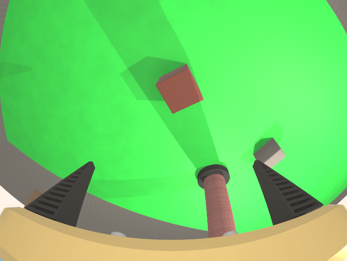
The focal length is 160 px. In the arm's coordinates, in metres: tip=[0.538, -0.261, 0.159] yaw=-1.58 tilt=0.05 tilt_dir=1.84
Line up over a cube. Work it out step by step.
Cube: at (179, 89)
Spot straight below the gripper: (178, 88)
Offset right in the image ≈ 0.002 m
Offset up in the image ≈ -0.001 m
Image right, in the arm's axes = (cos(yaw), sin(yaw)) = (cos(-1.58), sin(-1.58)) = (-0.009, -1.000)
Image up, in the arm's axes = (-sin(yaw), cos(yaw)) = (1.000, -0.009)
Move = offset right · image right + offset up · image up = 0.002 · (-0.009, -1.000) + (-0.001) · (1.000, -0.009) = (-0.001, -0.002) m
New position = tip + move = (0.538, -0.261) + (-0.001, -0.002) = (0.537, -0.263) m
Distance to move = √((-0.001)² + (-0.002)²) = 0.002 m
Lined up before the move (within 0.02 m)? 0.002 < 0.02, so yes
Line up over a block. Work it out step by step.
Block: at (270, 153)
Spot straight below the gripper: (178, 88)
Offset right in the image ≈ 0.222 m
Offset up in the image ≈ -0.150 m
Image right, in the arm's axes = (cos(yaw), sin(yaw)) = (cos(-1.58), sin(-1.58)) = (-0.009, -1.000)
Image up, in the arm's axes = (-sin(yaw), cos(yaw)) = (1.000, -0.009)
Move = offset right · image right + offset up · image up = 0.222 · (-0.009, -1.000) + (-0.150) · (1.000, -0.009) = (-0.152, -0.221) m
New position = tip + move = (0.538, -0.261) + (-0.152, -0.221) = (0.386, -0.482) m
Distance to move = √((-0.152)² + (-0.221)²) = 0.268 m
Lined up before the move (within 0.02 m)? 0.268 ≥ 0.02, so no
